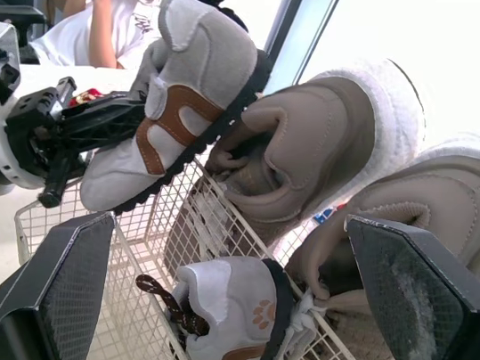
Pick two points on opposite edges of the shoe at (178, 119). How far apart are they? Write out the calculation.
Actual size ≈ 13.4 cm
Opposite edges: (142, 201), (226, 16)
Size in the image = √((226 − 142)² + (201 − 16)²) = 203 px
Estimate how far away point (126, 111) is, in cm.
23.4
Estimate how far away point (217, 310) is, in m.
0.199
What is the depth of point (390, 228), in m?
0.083
